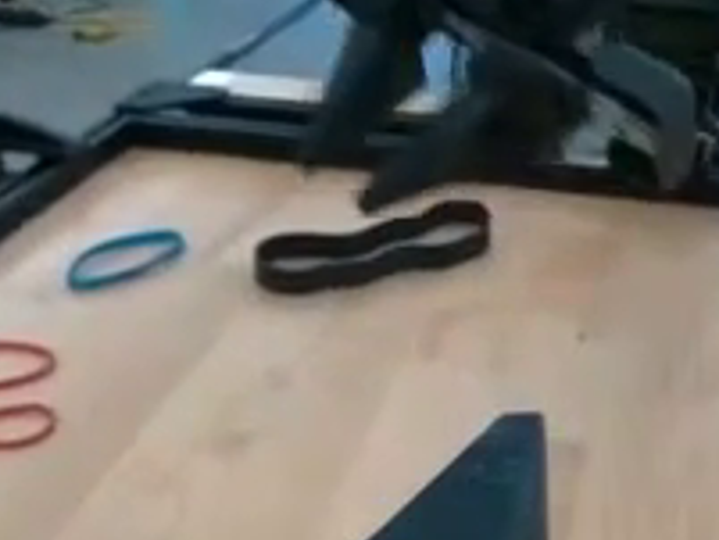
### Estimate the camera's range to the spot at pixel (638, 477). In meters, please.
0.474 meters

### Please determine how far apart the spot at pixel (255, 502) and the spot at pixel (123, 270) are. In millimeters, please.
221 millimeters

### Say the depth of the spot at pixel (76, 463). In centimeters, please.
49.8 centimeters

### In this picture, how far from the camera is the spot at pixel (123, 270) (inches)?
25.7 inches

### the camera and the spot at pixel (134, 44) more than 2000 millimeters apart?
Yes

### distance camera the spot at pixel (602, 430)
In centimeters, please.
50.5 centimeters

